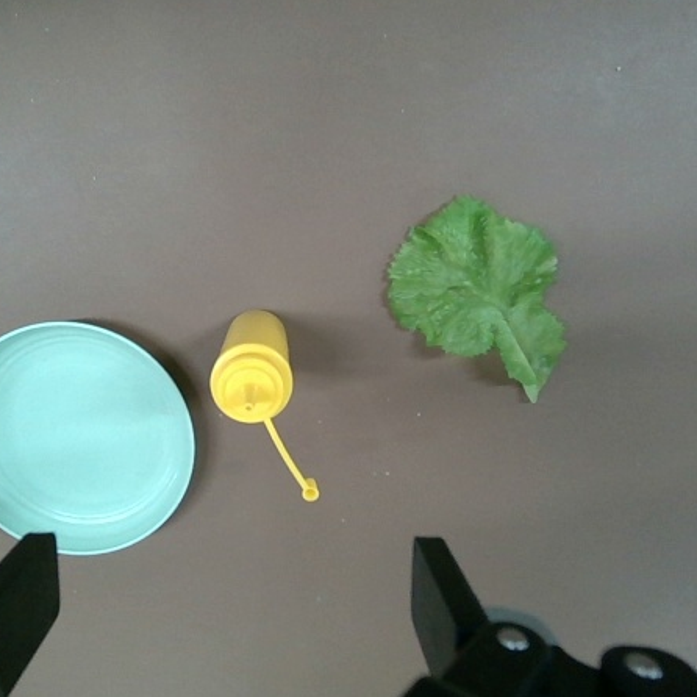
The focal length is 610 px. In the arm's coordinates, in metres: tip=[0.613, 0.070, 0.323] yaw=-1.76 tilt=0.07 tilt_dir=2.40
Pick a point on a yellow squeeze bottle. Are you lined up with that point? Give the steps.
Yellow squeeze bottle: at (250, 375)
Where the gripper would land: (269, 382)
Offset right in the image ~ -0.010 m
Offset up in the image ~ 0.005 m
Image right, in the arm's axes = (cos(yaw), sin(yaw)) = (cos(-1.76), sin(-1.76)) = (-0.188, -0.982)
Image up, in the arm's axes = (-sin(yaw), cos(yaw)) = (0.982, -0.188)
Move = offset right * image right + offset up * image up = -0.010 * (-0.188, -0.982) + 0.005 * (0.982, -0.188) = (0.007, 0.009) m
New position = tip + move = (0.613, 0.070) + (0.007, 0.009) = (0.620, 0.079) m
Length of the move = sqrt(0.007**2 + 0.009**2) = 0.011 m
Lined up (within 0.02 m)? 0.011 < 0.02, so yes
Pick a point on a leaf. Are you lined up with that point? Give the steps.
Leaf: at (472, 272)
Where the gripper would land: (269, 382)
Offset right in the image ~ 0.149 m
Offset up in the image ~ 0.049 m
Image right, in the arm's axes = (cos(yaw), sin(yaw)) = (cos(-1.76), sin(-1.76)) = (-0.188, -0.982)
Image up, in the arm's axes = (-sin(yaw), cos(yaw)) = (0.982, -0.188)
Move = offset right * image right + offset up * image up = 0.149 * (-0.188, -0.982) + 0.049 * (0.982, -0.188) = (0.020, -0.156) m
New position = tip + move = (0.613, 0.070) + (0.020, -0.156) = (0.633, -0.086) m
Length of the move = sqrt(0.020**2 + (-0.156)**2) = 0.157 m
Lined up (within 0.02 m)? 0.157 >= 0.02, so no
